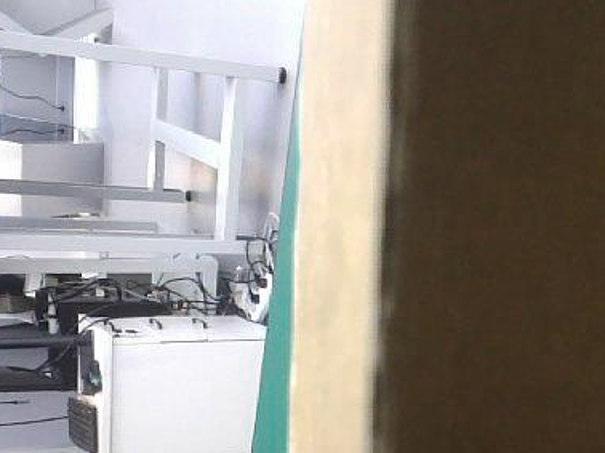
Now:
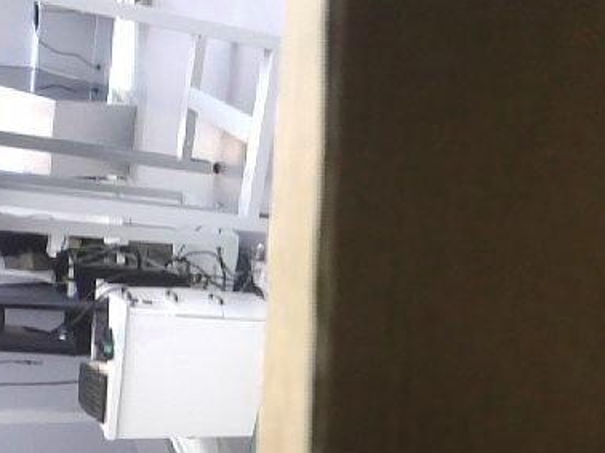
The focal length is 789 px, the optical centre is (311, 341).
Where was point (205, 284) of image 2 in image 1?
[187, 309]
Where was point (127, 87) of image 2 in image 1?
[92, 124]
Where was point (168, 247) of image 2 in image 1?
[147, 276]
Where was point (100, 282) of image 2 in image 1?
[81, 317]
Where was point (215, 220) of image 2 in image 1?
[192, 246]
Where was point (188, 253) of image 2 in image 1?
[167, 281]
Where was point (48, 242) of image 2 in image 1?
[26, 282]
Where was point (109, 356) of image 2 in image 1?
[97, 388]
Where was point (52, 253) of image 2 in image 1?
[30, 293]
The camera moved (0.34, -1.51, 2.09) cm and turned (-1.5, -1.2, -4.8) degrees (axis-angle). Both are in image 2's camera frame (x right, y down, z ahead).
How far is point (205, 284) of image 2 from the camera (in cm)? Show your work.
In image 1: (187, 309)
Lens distortion: small
With the camera's turn undone = (187, 309) rotated by (1.5, 1.2, 4.8) degrees = (208, 279)
Parallax in y = 279 - 284 = -5 px, too small to triangulate
Depth by eye: about 281.0 cm
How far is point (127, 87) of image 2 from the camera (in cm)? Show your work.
In image 1: (92, 124)
Lens distortion: small
With the camera's turn undone = (92, 124) rotated by (1.5, 1.2, 4.8) degrees = (128, 86)
Parallax in x = 128 - 127 = 1 px, too small to triangulate
Depth by eye: about 399.2 cm
